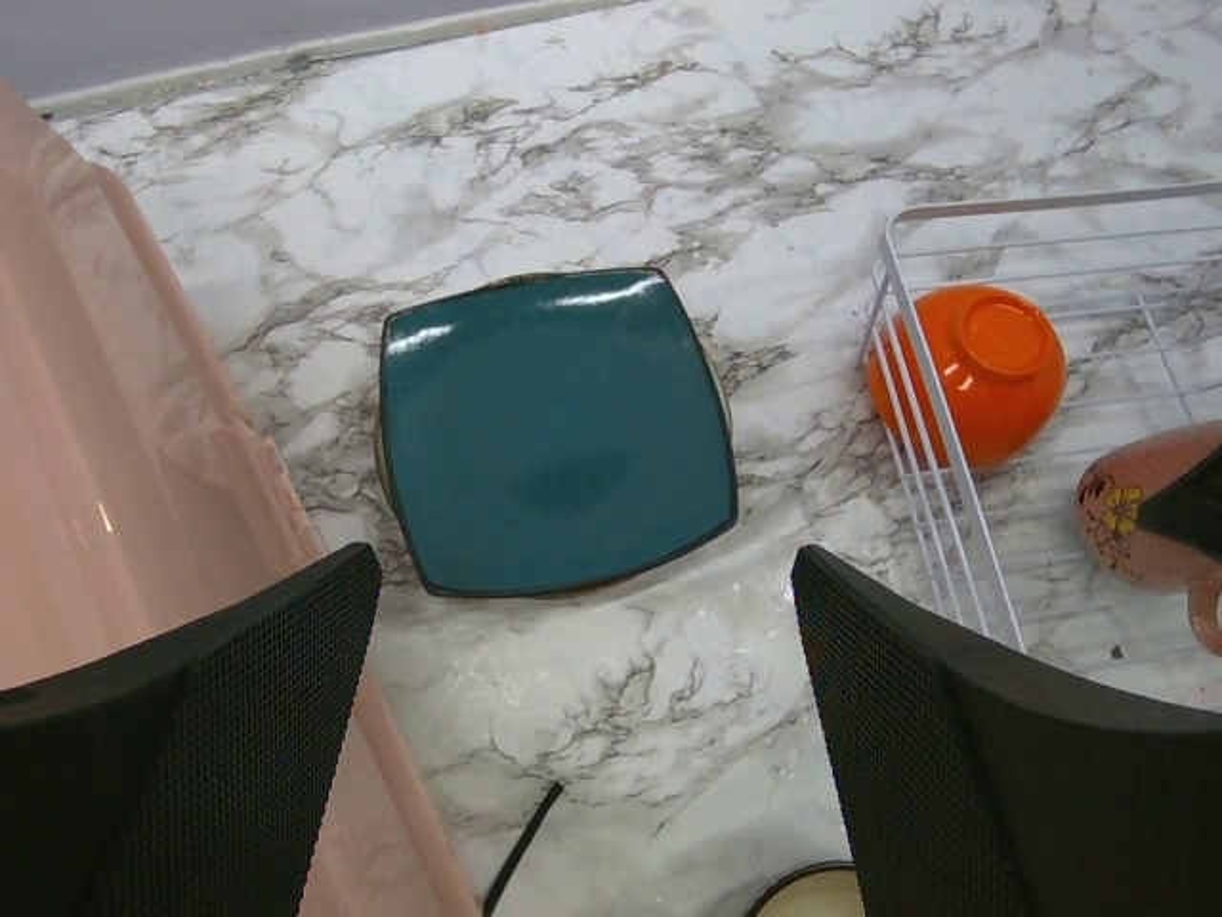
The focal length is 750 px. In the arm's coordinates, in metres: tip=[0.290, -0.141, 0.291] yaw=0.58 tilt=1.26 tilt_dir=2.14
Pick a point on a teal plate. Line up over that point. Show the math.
Teal plate: at (558, 457)
Spot straight below the gripper: (580, 695)
Offset right in the image: about -0.015 m
Offset up in the image: about 0.122 m
Image right, in the arm's axes = (cos(yaw), sin(yaw)) = (cos(0.58), sin(0.58)) = (0.836, 0.548)
Image up, in the arm's axes = (-sin(yaw), cos(yaw)) = (-0.548, 0.836)
Move = offset right * image right + offset up * image up = -0.015 * (0.836, 0.548) + 0.122 * (-0.548, 0.836) = (-0.079, 0.094) m
New position = tip + move = (0.290, -0.141) + (-0.079, 0.094) = (0.211, -0.047) m
Distance to move = sqrt((-0.079)^2 + 0.094^2) = 0.123 m
Already lined up (within 0.02 m)? 0.123 >= 0.02, so no
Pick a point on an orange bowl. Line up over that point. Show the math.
Orange bowl: at (999, 358)
Spot straight below the gripper: (580, 695)
Offset right in the image: about 0.217 m
Offset up in the image: about 0.164 m
Image right, in the arm's axes = (cos(yaw), sin(yaw)) = (cos(0.58), sin(0.58)) = (0.836, 0.548)
Image up, in the arm's axes = (-sin(yaw), cos(yaw)) = (-0.548, 0.836)
Move = offset right * image right + offset up * image up = 0.217 * (0.836, 0.548) + 0.164 * (-0.548, 0.836) = (0.092, 0.256) m
New position = tip + move = (0.290, -0.141) + (0.092, 0.256) = (0.382, 0.115) m
Distance to move = sqrt(0.092^2 + 0.256^2) = 0.272 m
Already lined up (within 0.02 m)? 0.272 >= 0.02, so no
